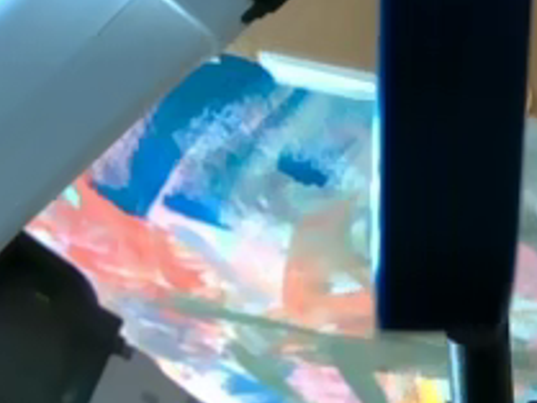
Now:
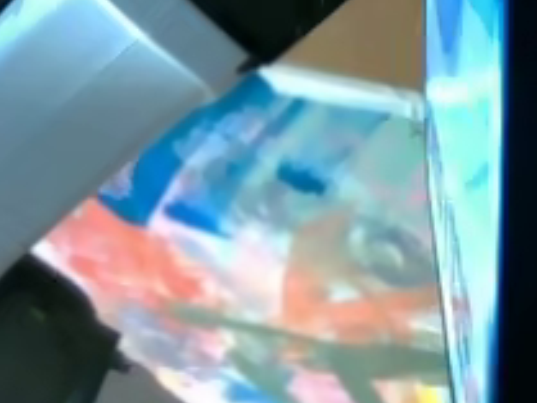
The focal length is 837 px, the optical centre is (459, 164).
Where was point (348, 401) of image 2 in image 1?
[349, 394]
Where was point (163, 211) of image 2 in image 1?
[162, 202]
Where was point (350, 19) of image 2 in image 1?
[352, 8]
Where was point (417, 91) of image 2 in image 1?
hidden
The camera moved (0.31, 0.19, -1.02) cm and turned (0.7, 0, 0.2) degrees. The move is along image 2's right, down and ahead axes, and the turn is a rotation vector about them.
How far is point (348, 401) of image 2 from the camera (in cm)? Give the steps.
Match in image 1: (349, 394)
Lens distortion: small
Corrected for the turn = (349, 394) rotated by (-0.7, 0, -0.2) degrees = (349, 405)
Parallax in y = 405 - 401 = 4 px, too small to triangulate
Estimated depth: about 125.6 cm
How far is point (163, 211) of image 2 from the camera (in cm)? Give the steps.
Match in image 1: (162, 202)
Lens distortion: small
Corrected for the turn = (162, 202) rotated by (-0.7, 0, -0.2) degrees = (162, 213)
Parallax in y = 213 - 211 = 2 px, too small to triangulate
Estimated depth: about 103.2 cm
